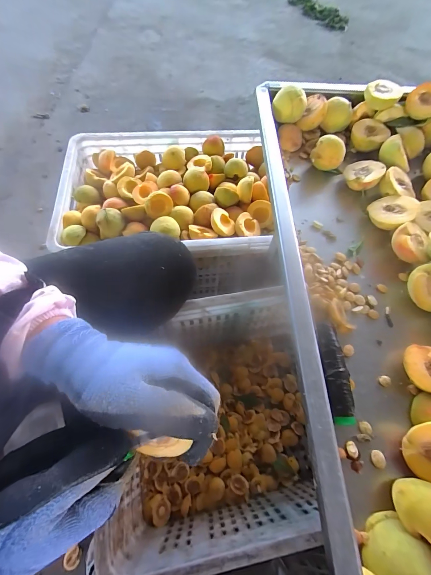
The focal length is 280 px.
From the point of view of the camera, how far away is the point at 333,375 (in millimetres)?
299

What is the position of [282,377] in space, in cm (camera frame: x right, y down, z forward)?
(17.1, 23.0, 71.1)

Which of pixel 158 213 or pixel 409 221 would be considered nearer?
pixel 409 221

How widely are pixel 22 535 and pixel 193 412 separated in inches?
4.66

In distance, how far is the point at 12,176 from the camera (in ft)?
3.348

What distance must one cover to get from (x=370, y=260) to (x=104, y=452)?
40.4 centimetres

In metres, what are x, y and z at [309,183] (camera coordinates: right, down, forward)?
(0.163, -0.180, 0.482)

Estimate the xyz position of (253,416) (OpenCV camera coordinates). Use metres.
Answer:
(0.087, 0.293, 0.631)

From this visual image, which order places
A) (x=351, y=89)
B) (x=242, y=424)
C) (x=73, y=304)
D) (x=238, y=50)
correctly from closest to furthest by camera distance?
(x=73, y=304), (x=351, y=89), (x=242, y=424), (x=238, y=50)

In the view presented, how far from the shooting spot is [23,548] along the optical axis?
0.163 meters

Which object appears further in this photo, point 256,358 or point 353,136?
point 256,358

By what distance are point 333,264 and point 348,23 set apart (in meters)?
2.056

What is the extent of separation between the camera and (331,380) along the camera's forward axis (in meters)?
0.298

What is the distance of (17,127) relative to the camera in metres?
1.234

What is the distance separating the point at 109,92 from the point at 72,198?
943 mm

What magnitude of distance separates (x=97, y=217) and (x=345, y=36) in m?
1.954

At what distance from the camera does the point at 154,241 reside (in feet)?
1.415

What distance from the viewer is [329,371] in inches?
11.88

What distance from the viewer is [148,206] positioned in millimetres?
590

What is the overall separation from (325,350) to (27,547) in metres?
0.288

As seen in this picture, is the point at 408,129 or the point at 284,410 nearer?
the point at 408,129

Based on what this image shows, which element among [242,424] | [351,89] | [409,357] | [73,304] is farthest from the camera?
[242,424]

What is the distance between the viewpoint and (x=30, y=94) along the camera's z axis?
52.26 inches
